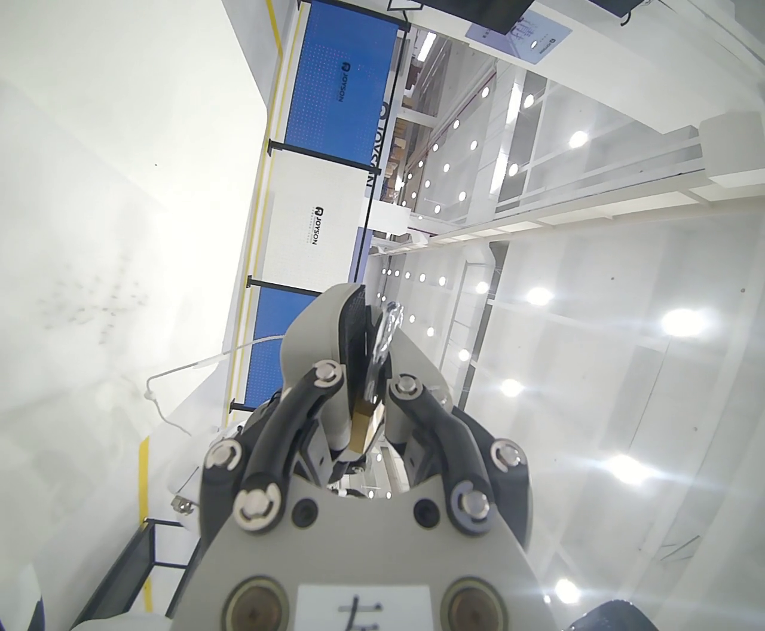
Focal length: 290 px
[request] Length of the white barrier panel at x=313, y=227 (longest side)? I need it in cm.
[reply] 130.6
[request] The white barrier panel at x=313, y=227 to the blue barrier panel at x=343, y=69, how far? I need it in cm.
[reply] 154.8
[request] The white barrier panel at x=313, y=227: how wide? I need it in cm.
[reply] 88.2
